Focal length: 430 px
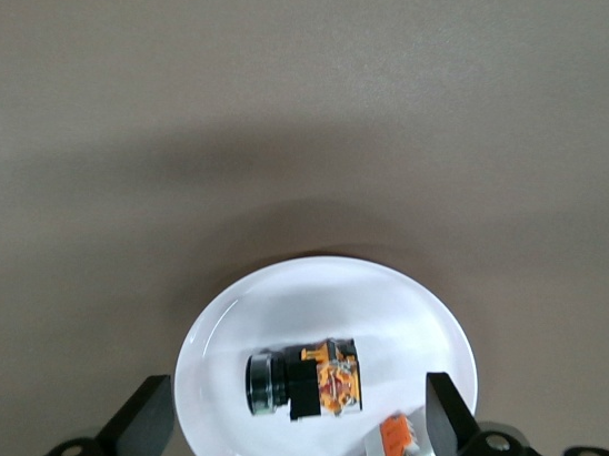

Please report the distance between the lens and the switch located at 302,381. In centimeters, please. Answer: The switch located at 302,381 sits about 25.0 centimetres away.
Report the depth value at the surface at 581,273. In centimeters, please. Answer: Close to 25.9 centimetres.
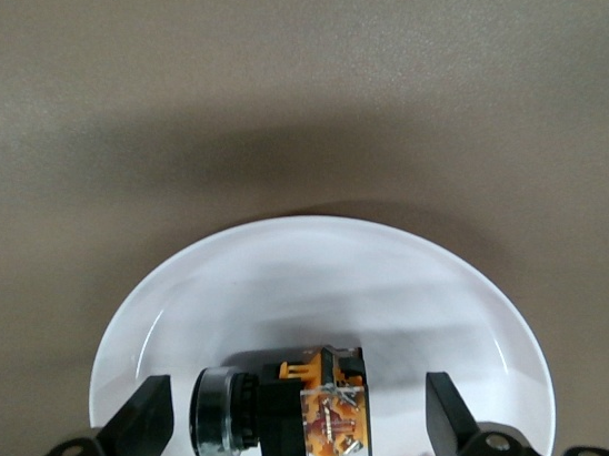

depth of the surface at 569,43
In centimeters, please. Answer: Roughly 14.4 centimetres.
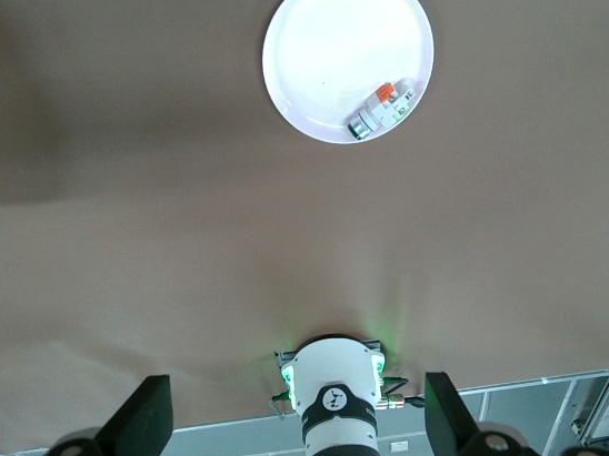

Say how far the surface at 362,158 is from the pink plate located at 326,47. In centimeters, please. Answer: Best guess: 14.6 centimetres.
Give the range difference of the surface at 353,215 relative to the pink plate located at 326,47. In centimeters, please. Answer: My estimate is 13.7 centimetres.
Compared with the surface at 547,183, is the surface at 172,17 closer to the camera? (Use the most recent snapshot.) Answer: yes
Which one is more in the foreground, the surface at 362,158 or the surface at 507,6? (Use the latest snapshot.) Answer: Closer: the surface at 507,6
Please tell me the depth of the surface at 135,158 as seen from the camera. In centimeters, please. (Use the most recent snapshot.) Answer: I'd estimate 53.8 centimetres.
